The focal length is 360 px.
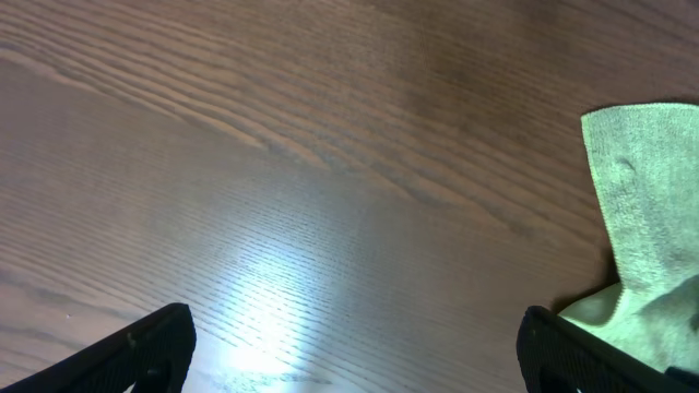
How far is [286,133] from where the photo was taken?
1.005ft

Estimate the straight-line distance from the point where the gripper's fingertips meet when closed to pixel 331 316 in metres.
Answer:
0.234

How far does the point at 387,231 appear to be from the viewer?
30.9 centimetres

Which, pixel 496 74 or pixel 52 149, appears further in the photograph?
pixel 52 149

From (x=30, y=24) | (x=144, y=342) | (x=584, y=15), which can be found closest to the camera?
(x=144, y=342)

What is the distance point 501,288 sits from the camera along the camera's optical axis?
1.013 feet

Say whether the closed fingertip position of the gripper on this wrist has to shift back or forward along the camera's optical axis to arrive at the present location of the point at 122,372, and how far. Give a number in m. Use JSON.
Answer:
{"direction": "back", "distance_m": 0.027}

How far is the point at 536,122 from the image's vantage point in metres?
0.296

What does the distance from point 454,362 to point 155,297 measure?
0.278 m

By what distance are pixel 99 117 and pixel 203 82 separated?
0.100 m

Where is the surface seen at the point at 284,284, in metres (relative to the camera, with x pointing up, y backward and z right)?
(-0.078, -0.317, -0.060)

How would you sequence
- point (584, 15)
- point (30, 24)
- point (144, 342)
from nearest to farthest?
point (144, 342) → point (584, 15) → point (30, 24)

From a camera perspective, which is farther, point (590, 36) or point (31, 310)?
point (31, 310)

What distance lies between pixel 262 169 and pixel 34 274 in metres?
0.238

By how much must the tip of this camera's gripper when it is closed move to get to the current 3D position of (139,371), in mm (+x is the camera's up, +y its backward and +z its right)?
(-3, 22, -44)

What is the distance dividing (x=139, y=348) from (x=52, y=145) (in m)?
0.340

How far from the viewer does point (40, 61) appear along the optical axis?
0.310 meters

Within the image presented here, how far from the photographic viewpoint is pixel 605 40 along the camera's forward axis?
0.288 m

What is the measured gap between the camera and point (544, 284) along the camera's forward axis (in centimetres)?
30.7

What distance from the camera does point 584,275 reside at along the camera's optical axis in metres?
0.304

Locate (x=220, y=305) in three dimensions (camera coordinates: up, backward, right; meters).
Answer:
(-0.098, -0.321, -0.119)

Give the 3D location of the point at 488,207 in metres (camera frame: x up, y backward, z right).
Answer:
(-0.009, -0.304, 0.118)

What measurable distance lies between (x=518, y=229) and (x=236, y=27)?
0.297m

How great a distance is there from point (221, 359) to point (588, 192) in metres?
0.357

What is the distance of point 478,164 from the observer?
0.301 m

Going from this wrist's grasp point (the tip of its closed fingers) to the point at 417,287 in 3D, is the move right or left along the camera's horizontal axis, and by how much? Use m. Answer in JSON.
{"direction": "right", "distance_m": 0.059}

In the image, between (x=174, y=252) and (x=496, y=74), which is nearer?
(x=496, y=74)
